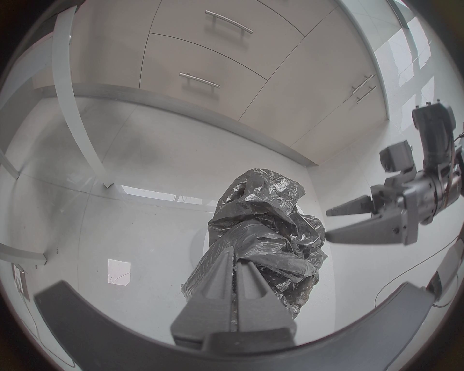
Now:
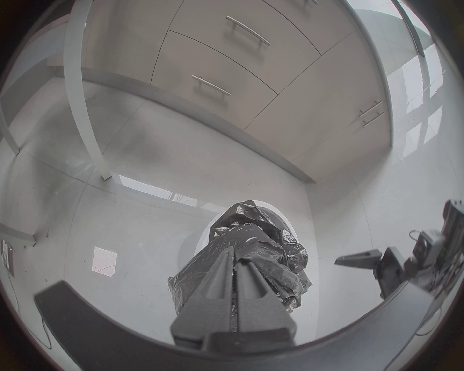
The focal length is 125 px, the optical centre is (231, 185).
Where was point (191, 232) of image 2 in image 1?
[200, 227]
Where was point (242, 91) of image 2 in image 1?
[232, 82]
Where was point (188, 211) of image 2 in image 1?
[194, 207]
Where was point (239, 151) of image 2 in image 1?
[237, 142]
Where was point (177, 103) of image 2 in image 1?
[169, 103]
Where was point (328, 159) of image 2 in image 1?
[327, 139]
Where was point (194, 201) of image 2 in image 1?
[199, 200]
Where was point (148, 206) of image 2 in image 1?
[154, 207]
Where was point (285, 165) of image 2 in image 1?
[285, 151]
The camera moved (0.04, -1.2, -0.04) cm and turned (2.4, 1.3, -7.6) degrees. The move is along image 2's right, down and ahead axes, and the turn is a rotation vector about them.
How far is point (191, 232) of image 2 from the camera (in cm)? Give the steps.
Match in image 1: (200, 227)
Lens distortion: small
Corrected for the turn = (200, 227) rotated by (-2.4, -1.3, 7.6) degrees = (191, 228)
Disparity in y = 228 − 232 = -4 px, too small to triangulate
Estimated depth ≈ 36.7 cm
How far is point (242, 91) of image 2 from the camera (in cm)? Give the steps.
Match in image 1: (232, 82)
Lens distortion: too large to triangulate
Estimated depth ≈ 40.1 cm
